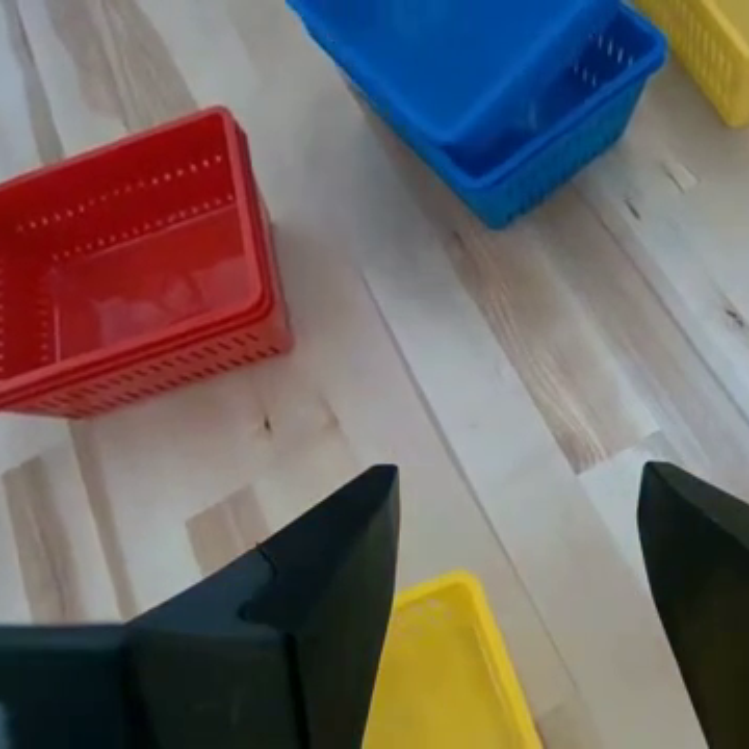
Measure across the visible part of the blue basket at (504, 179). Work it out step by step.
Physical span ≈ 10.8 cm
Edges: (440, 176), (652, 74)
Span in pixels = √((652 - 440)² + (176 - 74)²) = 235 px
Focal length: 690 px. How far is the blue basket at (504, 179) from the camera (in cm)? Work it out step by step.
Distance = focal length × physical span / span in pixels = 690 × 10.8 / 235 = 31.7 cm
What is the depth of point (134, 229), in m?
0.39
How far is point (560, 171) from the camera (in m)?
0.35
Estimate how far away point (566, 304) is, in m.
0.34
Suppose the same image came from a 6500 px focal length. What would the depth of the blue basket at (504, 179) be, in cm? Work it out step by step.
Distance = focal length × physical span / span in pixels = 6500 × 10.8 / 235 = 298.7 cm
